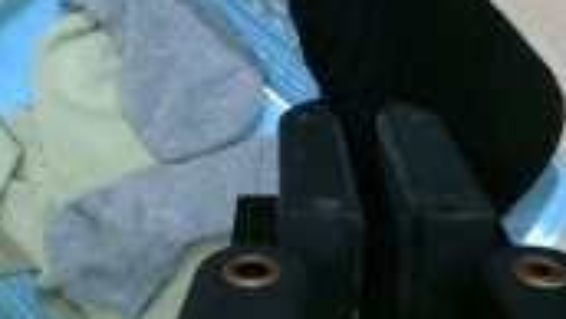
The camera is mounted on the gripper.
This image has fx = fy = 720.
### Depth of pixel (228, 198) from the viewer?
13.6 in

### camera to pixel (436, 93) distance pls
4.3 in

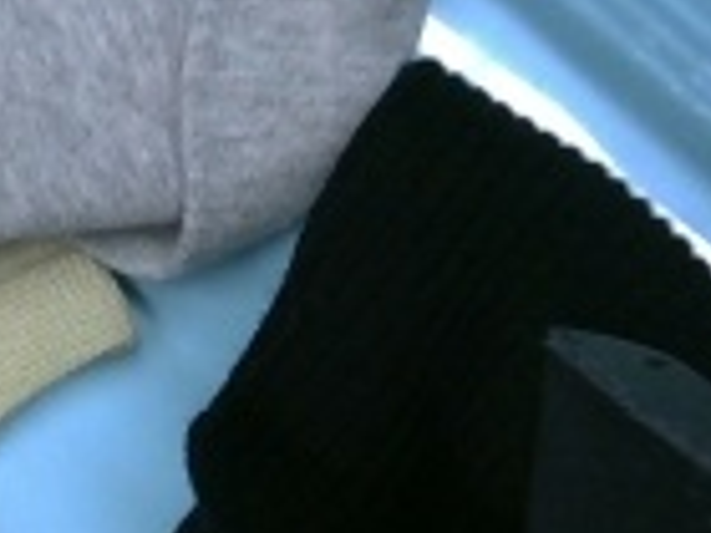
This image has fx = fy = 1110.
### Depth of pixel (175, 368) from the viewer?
6.6 in

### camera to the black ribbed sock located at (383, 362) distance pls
5.1 in

